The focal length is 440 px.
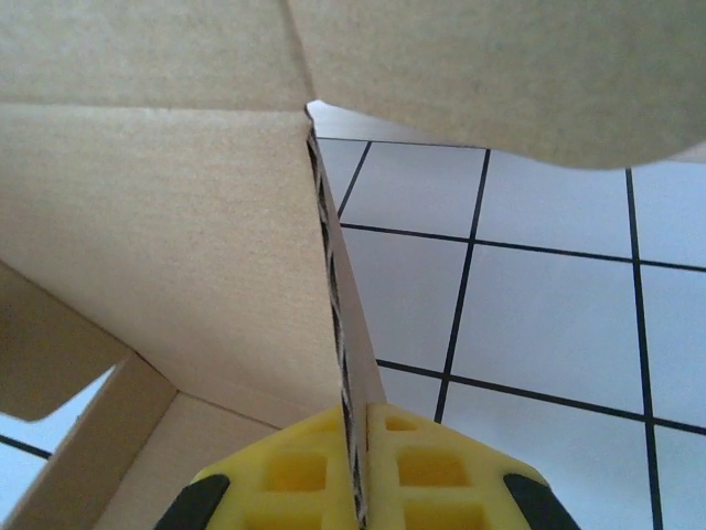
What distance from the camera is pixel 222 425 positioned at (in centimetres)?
23.1

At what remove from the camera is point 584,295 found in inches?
10.20

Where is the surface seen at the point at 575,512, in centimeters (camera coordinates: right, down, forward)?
(10.1, 11.0, 19.5)

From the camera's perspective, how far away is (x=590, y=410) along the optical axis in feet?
0.722

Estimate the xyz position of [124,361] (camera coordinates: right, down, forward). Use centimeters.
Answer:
(-11.3, 4.5, 21.3)

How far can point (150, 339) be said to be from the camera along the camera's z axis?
0.588 ft

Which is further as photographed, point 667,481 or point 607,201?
point 607,201

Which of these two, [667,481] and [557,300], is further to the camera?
[557,300]

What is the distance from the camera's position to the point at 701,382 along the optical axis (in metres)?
0.220

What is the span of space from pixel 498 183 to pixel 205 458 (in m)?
0.265

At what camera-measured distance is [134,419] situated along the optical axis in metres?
0.222

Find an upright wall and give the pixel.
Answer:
(166, 243)

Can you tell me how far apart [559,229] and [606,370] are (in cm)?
10.1

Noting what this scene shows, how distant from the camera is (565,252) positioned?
0.921ft

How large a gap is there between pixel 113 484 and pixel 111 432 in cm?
2.8

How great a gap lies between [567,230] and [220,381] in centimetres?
23.7

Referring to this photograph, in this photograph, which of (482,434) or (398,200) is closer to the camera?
(482,434)

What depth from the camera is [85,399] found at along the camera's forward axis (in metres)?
0.271
